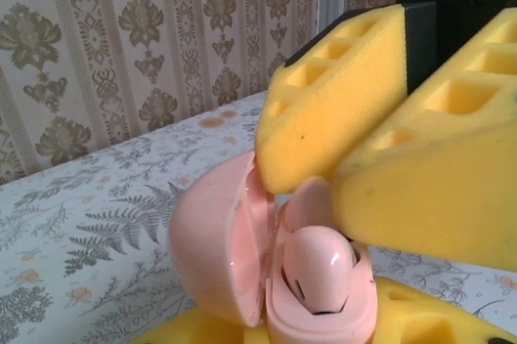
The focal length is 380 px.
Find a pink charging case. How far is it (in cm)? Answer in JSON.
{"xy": [228, 236], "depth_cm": 6.0}
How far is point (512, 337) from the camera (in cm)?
6.2
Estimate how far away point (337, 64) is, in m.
0.102
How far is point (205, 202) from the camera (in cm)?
6.8
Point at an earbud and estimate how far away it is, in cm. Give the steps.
Position in the image: (320, 256)
Opposite edges: (319, 226), (319, 313)
Size in pixels = 313 - 226 = 87 px
True size ~ 1.5 cm
Depth = focal length * true size / size in pixels = 380 * 1.5 / 87 = 6.6 cm
